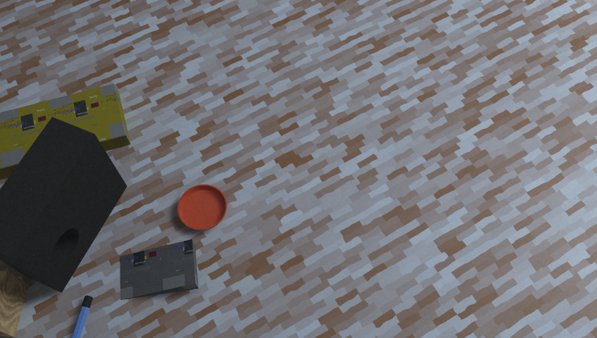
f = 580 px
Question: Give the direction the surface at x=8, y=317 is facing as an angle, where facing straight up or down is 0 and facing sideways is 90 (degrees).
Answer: 90

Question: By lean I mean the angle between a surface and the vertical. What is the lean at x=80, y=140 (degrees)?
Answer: 90

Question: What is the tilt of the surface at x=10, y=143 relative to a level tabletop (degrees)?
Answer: 0

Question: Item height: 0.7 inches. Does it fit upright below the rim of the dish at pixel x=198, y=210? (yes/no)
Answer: No.

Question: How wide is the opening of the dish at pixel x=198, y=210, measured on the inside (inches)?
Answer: 2.3

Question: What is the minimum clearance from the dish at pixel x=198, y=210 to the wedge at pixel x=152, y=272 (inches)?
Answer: 0.7

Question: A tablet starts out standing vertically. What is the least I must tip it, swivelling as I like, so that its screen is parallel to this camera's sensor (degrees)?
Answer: 64

